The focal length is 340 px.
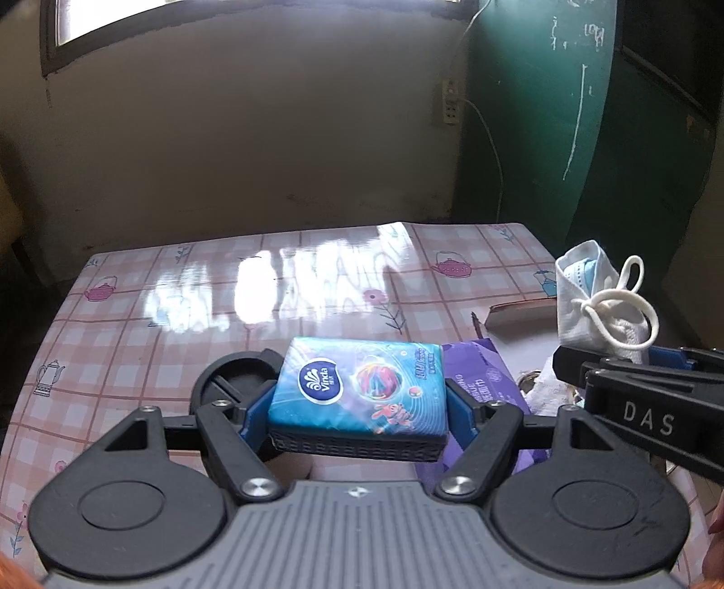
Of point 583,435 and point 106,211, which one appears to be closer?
point 583,435

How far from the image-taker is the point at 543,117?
64.8 centimetres

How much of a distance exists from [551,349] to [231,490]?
38.3cm

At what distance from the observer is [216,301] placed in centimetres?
39.5

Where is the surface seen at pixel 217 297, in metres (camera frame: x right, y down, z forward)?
(-0.184, -0.016, 0.401)

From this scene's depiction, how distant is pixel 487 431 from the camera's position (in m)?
0.083

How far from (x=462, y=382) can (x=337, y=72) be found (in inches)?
36.38

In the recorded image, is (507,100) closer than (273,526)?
No

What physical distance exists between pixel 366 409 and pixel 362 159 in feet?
3.336

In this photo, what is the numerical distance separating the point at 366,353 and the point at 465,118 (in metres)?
1.095

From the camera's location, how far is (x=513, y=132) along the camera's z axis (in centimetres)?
77.1

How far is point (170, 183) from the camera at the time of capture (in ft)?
2.769

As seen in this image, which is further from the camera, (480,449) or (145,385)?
(145,385)

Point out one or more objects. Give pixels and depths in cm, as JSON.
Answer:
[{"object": "purple tissue packet", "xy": [475, 367], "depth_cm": 25.3}, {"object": "blue tissue pack", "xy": [357, 389], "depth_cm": 12.6}]

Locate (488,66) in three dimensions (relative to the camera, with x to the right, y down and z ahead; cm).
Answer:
(37.0, -72.4, 76.4)

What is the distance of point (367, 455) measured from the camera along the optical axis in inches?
4.80

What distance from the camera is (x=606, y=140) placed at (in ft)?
1.716

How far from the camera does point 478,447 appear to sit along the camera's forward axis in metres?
0.075
